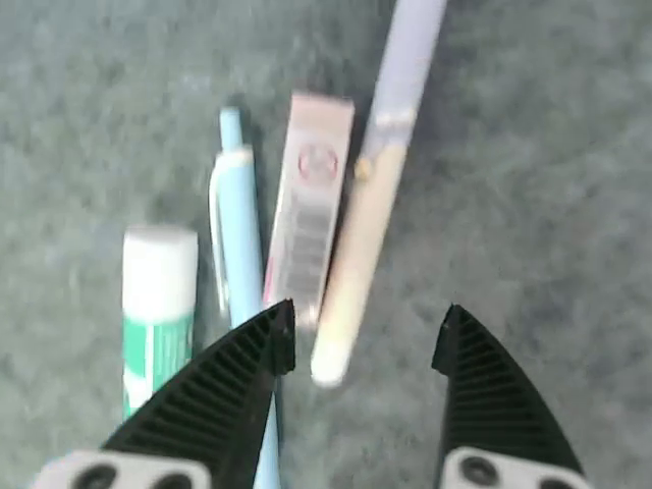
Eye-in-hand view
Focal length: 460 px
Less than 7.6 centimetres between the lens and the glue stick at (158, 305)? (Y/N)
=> N
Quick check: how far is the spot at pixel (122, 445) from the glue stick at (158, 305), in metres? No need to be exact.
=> about 0.06 metres
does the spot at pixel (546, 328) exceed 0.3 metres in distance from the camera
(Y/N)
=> N
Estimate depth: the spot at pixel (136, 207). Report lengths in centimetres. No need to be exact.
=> about 15 centimetres
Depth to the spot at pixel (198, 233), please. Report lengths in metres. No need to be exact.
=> about 0.15 metres
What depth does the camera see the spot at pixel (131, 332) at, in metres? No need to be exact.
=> about 0.14 metres
